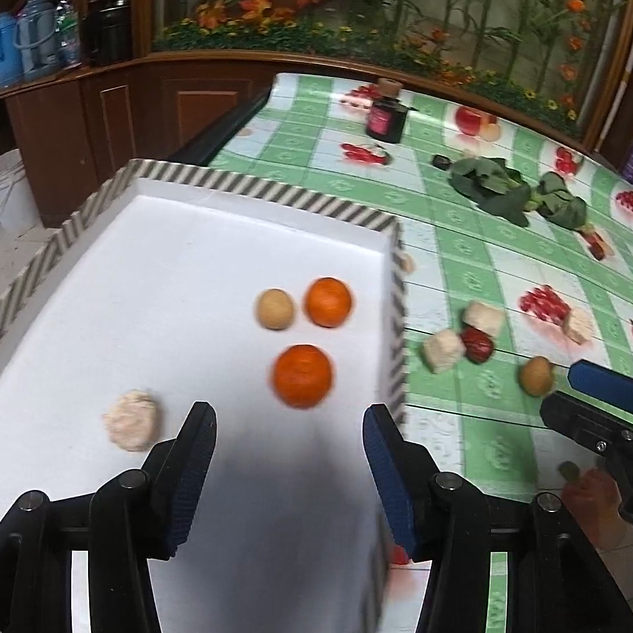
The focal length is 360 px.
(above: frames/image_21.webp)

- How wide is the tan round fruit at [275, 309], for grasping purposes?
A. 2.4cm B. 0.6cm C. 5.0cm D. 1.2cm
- A
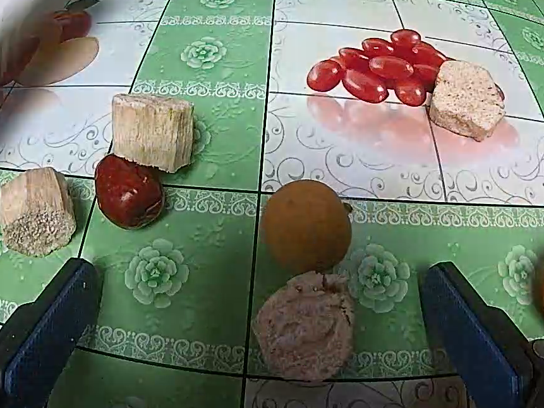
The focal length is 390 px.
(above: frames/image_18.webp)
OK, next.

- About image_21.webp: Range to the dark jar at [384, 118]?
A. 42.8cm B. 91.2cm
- A
